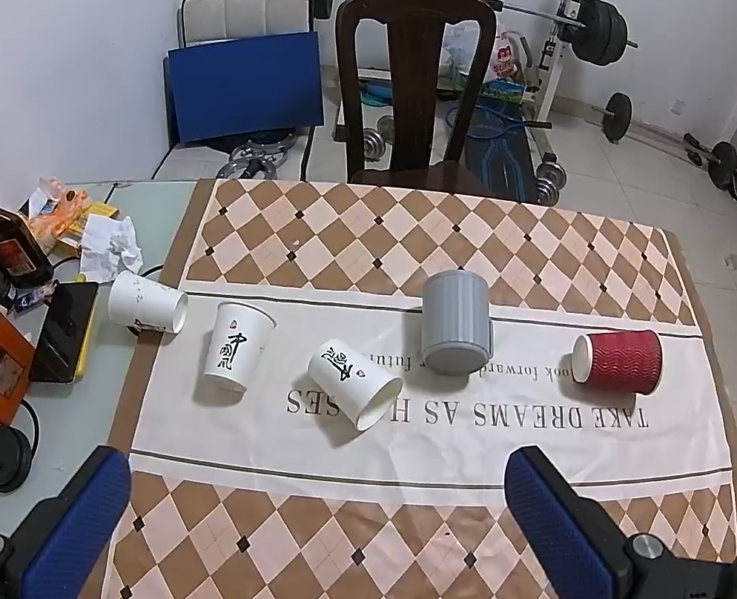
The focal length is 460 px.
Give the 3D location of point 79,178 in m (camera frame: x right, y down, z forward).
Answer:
(-0.586, -0.259, 0.778)

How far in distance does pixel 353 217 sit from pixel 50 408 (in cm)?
51.3

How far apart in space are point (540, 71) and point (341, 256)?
199.0 centimetres

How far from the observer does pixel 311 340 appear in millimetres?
560

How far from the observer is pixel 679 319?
2.080 feet

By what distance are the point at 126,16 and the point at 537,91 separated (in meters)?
1.949

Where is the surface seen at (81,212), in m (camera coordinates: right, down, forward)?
(-0.458, -0.147, 0.623)

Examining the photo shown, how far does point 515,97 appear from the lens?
189.9 centimetres

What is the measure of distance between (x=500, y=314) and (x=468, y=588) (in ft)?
1.156

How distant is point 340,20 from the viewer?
0.907 metres

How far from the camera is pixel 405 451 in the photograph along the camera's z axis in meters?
0.488

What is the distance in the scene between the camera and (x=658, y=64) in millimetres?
1988

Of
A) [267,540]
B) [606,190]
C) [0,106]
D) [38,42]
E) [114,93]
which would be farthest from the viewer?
[606,190]

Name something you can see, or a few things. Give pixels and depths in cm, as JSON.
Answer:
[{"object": "wooden chair", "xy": [415, 79], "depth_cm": 107.4}, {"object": "tablecloth", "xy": [460, 554], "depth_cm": 42.4}, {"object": "dark bottle", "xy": [4, 247], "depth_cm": 49.0}, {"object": "grey mug", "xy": [454, 332], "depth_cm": 49.7}, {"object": "white paper cup", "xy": [149, 302], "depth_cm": 50.6}, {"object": "phone", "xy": [62, 332], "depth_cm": 50.6}]

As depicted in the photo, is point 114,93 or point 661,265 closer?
point 661,265

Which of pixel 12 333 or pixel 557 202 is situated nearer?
pixel 12 333

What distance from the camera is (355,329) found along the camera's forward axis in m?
0.573

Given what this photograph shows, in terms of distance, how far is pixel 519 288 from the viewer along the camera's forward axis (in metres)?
0.635
